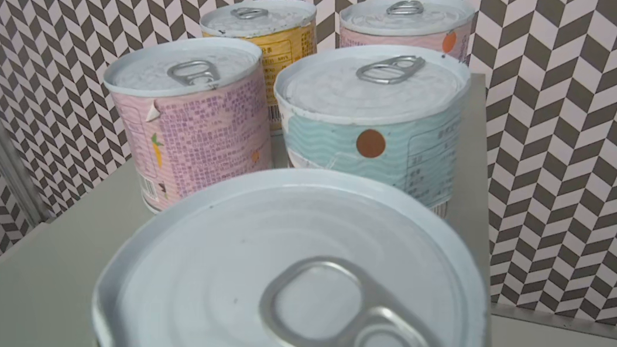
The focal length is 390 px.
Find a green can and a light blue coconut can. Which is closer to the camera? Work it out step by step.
Green can: pixel (289, 306), depth ≈ 6.9 cm
Light blue coconut can: pixel (371, 102), depth ≈ 13.6 cm
Compare the depths: 6.9 < 13.6
Closer to the camera: green can
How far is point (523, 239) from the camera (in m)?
0.485
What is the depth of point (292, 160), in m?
0.150
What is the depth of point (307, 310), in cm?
6.8
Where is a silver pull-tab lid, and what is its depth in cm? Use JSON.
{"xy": [394, 70], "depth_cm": 15.5}
